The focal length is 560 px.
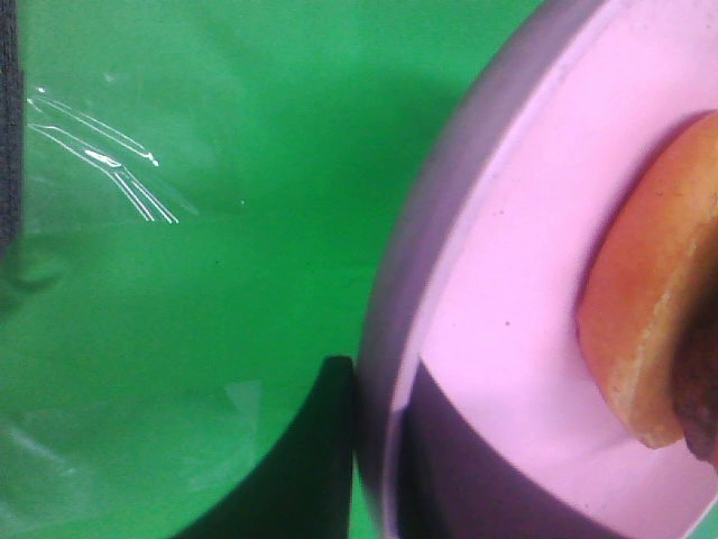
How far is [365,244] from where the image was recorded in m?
0.290

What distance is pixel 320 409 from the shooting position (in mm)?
92

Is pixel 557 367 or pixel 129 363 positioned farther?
pixel 129 363

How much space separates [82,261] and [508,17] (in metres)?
0.240

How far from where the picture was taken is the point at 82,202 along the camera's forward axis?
0.218 meters

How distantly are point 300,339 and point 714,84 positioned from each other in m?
0.210

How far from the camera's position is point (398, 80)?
275 mm

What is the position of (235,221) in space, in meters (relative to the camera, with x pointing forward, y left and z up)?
(0.253, 0.056, 0.012)

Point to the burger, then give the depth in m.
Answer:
[641, 336], 0.136 m

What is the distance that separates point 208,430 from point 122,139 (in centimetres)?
14.0

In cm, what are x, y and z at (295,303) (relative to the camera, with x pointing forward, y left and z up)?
(28.2, 3.2, -2.7)

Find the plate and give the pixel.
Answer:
[495, 281]

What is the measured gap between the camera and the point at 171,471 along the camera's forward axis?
26.5 cm

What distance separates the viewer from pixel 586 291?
0.149 metres

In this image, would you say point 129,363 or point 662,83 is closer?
point 662,83

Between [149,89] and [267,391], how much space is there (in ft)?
0.502

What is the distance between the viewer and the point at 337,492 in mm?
74

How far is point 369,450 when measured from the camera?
0.330 feet

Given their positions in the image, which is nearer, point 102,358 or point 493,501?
point 493,501
